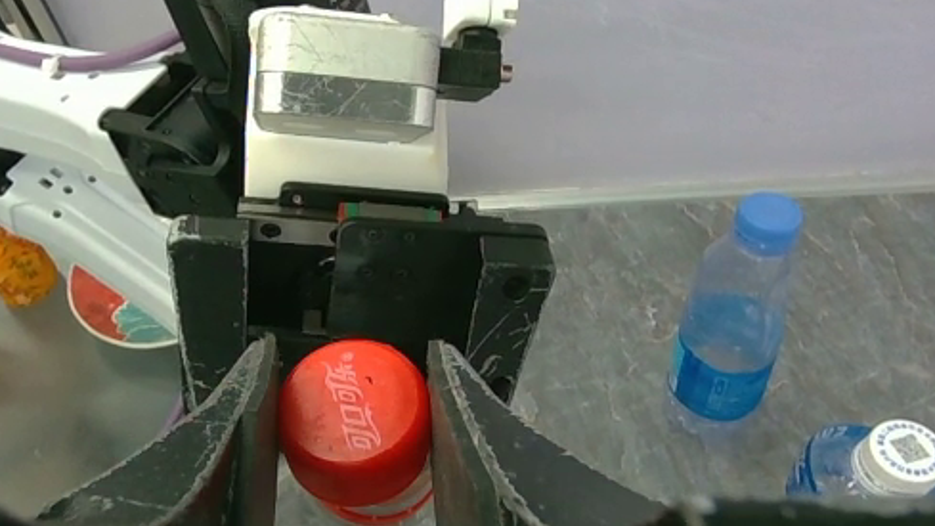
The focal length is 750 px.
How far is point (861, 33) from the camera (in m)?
0.637
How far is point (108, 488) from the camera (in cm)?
8.1
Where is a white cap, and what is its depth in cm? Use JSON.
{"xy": [899, 460], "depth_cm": 32.1}
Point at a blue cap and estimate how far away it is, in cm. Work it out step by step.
Position in the image: (767, 224)
Edges: (768, 194), (768, 253)
Apparent size = 253 - 194 = 59 px
Physical size ≈ 3.2 cm
Distance = focal length × physical size / apparent size = 750 × 3.2 / 59 = 40.7 cm
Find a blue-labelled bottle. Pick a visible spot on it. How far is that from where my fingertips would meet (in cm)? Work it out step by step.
Where the fingertips would meet: at (358, 364), depth ≈ 14.9 cm
Blue-labelled bottle: at (729, 335), depth ≈ 45.5 cm
Forward = object depth - fingertip depth = 45.5 - 14.9 = 30.6 cm
Right of the fingertips ≈ 22.3 cm
Down from the fingertips ≈ 2.6 cm
Distance = √(forward² + right² + down²) = √(30.6² + 22.3² + 2.6²) = 38.0 cm
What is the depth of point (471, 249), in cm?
21.5
